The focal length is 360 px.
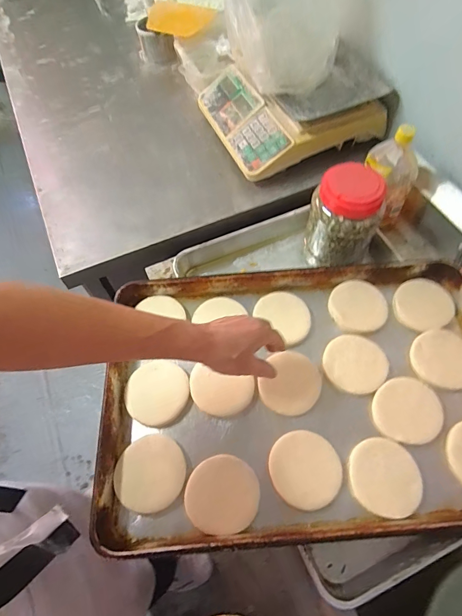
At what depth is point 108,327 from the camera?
1.185 feet

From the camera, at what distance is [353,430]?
0.537 m

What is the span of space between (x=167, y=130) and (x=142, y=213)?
1.181 feet

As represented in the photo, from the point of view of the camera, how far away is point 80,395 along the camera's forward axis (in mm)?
1465

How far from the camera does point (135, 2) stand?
159.7cm

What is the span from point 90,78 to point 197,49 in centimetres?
35.0

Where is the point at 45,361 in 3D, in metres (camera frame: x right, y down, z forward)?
(-0.183, 0.053, 0.358)

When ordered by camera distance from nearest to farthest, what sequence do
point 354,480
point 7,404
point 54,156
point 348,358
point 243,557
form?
1. point 354,480
2. point 348,358
3. point 54,156
4. point 243,557
5. point 7,404

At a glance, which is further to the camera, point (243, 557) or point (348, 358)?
point (243, 557)

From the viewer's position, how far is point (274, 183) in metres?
0.868

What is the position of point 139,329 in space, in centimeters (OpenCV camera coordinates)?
(-9.5, 2.2, 37.8)

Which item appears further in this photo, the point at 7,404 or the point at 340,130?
the point at 7,404

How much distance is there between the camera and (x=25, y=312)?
1.056 ft

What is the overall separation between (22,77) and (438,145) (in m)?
1.254

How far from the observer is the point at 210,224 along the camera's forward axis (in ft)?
2.620

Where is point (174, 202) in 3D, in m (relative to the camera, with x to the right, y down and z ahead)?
(-0.131, -0.247, 0.852)

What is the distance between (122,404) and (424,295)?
0.564m

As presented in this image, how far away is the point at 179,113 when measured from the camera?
41.26 inches

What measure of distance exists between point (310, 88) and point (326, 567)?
0.954 m

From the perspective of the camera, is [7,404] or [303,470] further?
[7,404]

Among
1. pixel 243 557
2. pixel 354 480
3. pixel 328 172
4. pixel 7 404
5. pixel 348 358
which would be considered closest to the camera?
pixel 354 480

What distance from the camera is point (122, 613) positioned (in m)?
0.651

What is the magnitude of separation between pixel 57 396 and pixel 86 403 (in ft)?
0.428
